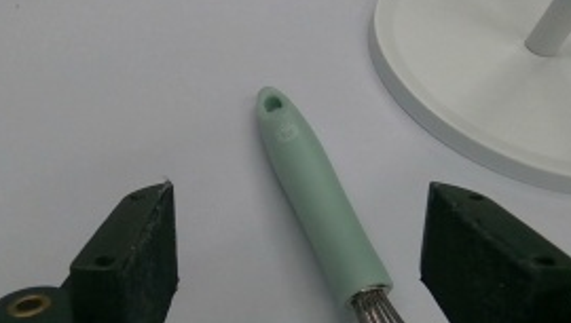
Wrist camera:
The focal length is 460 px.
I want to know how far the point at (453, 294) is from the camera. Report lengths in centimeters.
Estimated at 9.3 cm.
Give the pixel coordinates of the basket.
I don't see the basket anywhere in the frame.
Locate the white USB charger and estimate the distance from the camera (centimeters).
I can't see the white USB charger here.
Where in the image can you see the whisk?
(326, 207)
